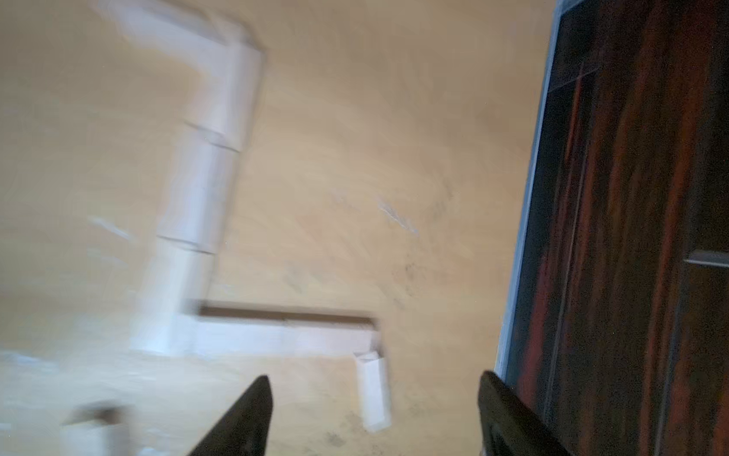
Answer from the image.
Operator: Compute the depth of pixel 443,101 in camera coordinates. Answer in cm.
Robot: 34.6
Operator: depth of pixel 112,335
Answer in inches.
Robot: 9.9
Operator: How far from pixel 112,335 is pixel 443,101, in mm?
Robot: 397
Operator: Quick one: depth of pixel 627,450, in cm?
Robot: 30.2
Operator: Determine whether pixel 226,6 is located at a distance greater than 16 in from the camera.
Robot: No
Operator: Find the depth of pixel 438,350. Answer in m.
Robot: 0.355
